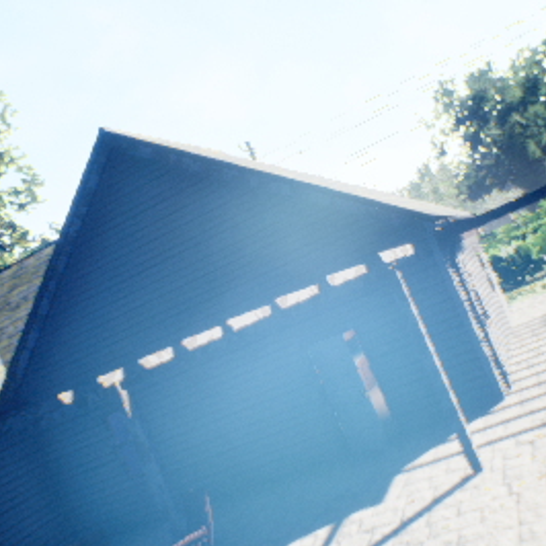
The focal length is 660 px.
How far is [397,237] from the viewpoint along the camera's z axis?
39.2 ft

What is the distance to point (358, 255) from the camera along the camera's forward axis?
40.2 ft

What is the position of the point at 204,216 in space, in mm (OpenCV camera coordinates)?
(-1351, -1134, 13311)

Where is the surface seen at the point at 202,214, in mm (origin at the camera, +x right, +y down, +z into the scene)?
(-1393, -1176, 13321)

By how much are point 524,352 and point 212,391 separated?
7.04 m

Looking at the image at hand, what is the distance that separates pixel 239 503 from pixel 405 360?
13.7 feet

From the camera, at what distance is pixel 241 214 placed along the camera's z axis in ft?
42.7

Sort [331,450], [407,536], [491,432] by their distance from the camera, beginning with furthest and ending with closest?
1. [331,450]
2. [491,432]
3. [407,536]

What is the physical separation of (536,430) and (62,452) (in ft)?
34.2

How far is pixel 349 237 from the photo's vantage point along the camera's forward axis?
12.3 meters

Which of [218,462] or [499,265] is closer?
[218,462]

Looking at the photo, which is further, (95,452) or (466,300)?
(95,452)

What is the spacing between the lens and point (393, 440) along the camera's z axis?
1218 cm

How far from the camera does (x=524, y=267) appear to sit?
28.4 meters

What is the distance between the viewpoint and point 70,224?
1392 centimetres

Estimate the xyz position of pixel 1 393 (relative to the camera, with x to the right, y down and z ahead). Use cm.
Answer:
(-594, 264, 1490)

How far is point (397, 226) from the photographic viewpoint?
11932 mm

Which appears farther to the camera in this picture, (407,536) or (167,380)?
(167,380)

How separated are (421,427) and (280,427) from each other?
2.81 m

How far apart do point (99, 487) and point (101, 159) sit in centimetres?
715

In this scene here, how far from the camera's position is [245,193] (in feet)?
42.5

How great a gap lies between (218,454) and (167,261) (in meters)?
4.11

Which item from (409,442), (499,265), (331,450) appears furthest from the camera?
(499,265)
